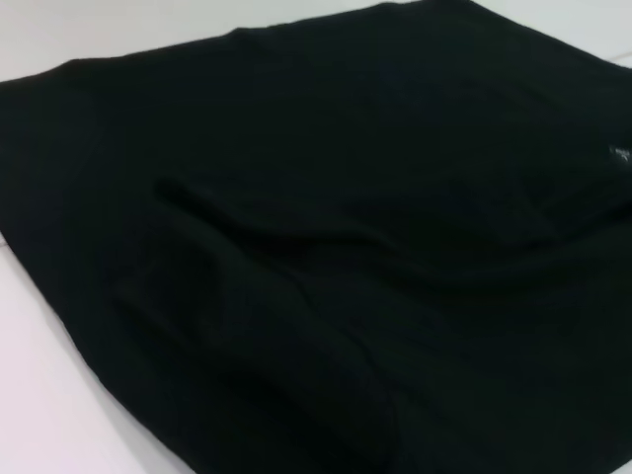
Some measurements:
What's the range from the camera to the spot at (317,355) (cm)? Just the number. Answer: 24.4
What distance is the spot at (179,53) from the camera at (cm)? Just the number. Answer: 47.7
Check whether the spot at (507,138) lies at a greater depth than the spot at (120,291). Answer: yes
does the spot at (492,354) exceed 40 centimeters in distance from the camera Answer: no
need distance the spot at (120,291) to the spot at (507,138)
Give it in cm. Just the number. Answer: 28.2
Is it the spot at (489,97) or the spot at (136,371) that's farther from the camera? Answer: spot at (489,97)
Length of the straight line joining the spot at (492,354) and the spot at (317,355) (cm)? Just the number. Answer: 8.1
